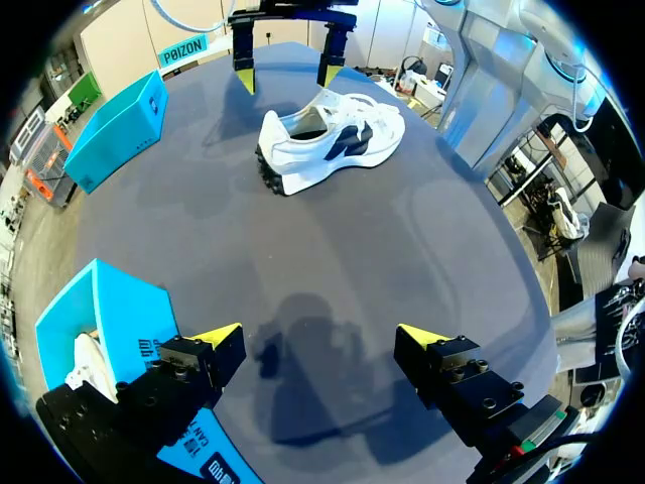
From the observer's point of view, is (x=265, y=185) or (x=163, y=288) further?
(x=265, y=185)

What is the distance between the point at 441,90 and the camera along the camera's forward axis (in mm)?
1614

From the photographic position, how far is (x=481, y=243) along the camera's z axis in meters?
0.306

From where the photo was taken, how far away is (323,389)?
0.219 meters

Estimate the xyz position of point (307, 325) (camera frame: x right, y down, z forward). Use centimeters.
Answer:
(-1.6, 9.6, 25.0)

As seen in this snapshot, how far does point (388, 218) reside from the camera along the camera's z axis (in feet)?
1.025

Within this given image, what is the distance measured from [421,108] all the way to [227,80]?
2161 millimetres

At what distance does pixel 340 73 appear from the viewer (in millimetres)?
521

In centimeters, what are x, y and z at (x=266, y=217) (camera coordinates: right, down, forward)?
(-8.0, -4.3, 30.4)

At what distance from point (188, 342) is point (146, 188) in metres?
0.432

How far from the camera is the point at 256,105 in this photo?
424 millimetres

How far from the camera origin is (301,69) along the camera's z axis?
0.529 meters

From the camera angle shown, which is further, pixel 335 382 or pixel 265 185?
pixel 265 185

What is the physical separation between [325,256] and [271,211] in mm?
105

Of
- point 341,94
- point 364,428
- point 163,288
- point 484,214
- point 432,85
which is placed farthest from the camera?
point 432,85

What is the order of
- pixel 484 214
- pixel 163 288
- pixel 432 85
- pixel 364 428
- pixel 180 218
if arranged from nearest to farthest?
pixel 364 428, pixel 163 288, pixel 180 218, pixel 484 214, pixel 432 85

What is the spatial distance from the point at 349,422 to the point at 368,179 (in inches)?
14.41

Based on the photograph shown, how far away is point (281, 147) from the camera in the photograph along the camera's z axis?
24.6cm

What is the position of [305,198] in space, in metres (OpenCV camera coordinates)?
(-0.023, -0.074, 0.319)

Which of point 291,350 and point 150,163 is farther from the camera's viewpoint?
point 150,163

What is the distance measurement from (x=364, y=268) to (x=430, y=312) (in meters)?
0.116

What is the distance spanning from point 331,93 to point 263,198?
19.5cm

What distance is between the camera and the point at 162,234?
285mm
